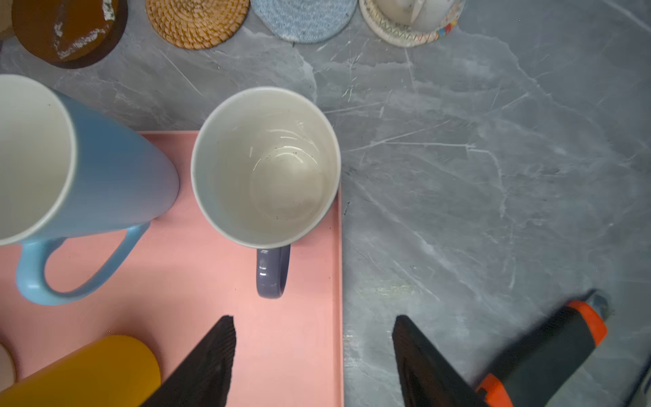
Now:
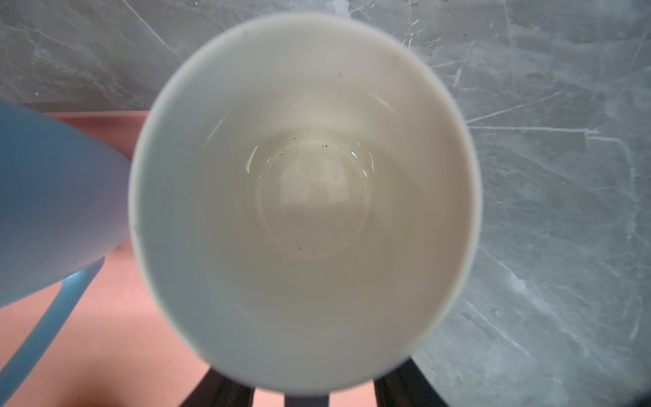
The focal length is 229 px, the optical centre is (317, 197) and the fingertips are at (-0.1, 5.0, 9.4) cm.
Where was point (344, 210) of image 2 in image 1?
[307, 193]
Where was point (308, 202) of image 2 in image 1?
[283, 188]
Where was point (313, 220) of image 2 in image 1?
[286, 200]
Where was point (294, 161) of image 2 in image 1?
[275, 162]
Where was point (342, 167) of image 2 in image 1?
[305, 166]
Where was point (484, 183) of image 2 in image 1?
[401, 179]
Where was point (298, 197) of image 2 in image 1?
[277, 184]
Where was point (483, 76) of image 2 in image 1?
[398, 111]
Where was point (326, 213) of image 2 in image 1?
[295, 195]
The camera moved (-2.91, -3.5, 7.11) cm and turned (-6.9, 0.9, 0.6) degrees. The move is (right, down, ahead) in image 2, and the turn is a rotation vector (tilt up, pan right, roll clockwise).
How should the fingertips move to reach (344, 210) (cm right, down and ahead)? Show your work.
In image 1: (307, 193)
Lens distortion: small
With the camera's turn undone = (307, 193) rotated by (6.9, -0.9, -0.6) degrees = (303, 165)
Parallax in y = 165 - 210 = -45 px
Pixels from centre = 165 - 197 = -32 px
Depth = (focal length * move down - pixels from centre * move ahead) / parallax = (229 * (-3.5) - (-32) * 7.11) / (-45) = (-801.5 - (-227.52)) / (-45) = -573.98 / (-45) = 12.8 cm
Right of the camera = (x - centre x) * depth / focal length = (344 - 317) * 12.8 / 229 = 1.5 cm
Down from the camera = (y - centre y) * depth / focal length = (210 - 197) * 12.8 / 229 = 0.7 cm
Offset = (right, down, depth) - fingertips = (1.5, 0.7, 12.8) - (-0.1, 5.0, 9.4) = (1.6, -4.3, 3.4) cm
Is that point where the fingertips would close? no
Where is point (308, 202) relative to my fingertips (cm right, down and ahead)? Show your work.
In image 1: (283, 188)
Lens distortion: small
With the camera's turn undone = (283, 188) rotated by (6.9, -0.9, -0.6) degrees = (279, 160)
Parallax in y = 160 - 202 = -42 px
Pixels from centre = 160 - 197 = -37 px
Depth = (focal length * move down - pixels from centre * move ahead) / parallax = (229 * (-3.5) - (-37) * 7.11) / (-42) = (-801.5 - (-263.07)) / (-42) = -538.43 / (-42) = 12.8 cm
Right of the camera = (x - centre x) * depth / focal length = (308 - 317) * 12.8 / 229 = -0.5 cm
Down from the camera = (y - centre y) * depth / focal length = (202 - 197) * 12.8 / 229 = 0.3 cm
Offset = (right, down, depth) - fingertips = (-0.5, 0.3, 12.8) - (-0.1, 5.0, 9.4) = (-0.4, -4.7, 3.4) cm
Is that point where the fingertips would close? no
